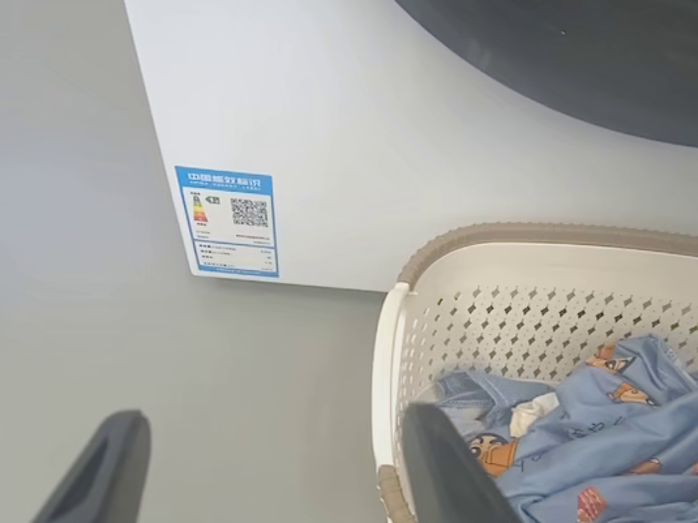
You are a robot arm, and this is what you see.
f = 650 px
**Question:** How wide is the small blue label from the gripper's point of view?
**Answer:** About 0.065 meters.

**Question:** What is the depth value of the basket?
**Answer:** About 0.428 meters.

